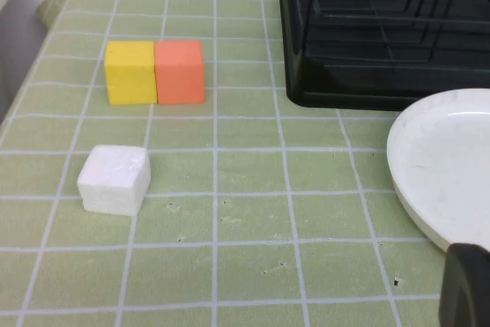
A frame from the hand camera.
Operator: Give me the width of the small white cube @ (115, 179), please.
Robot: I'd estimate 4.3 cm.
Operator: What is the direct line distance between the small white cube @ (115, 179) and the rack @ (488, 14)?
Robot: 40.0 cm or so.
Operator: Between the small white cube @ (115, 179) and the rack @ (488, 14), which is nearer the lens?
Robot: The small white cube, I think.
